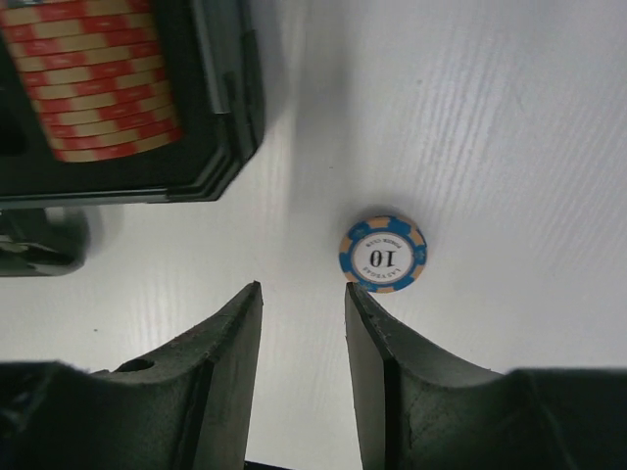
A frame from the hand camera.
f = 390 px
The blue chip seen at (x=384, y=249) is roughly 4.0 centimetres across.
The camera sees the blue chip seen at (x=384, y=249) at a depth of 17.8 centimetres.
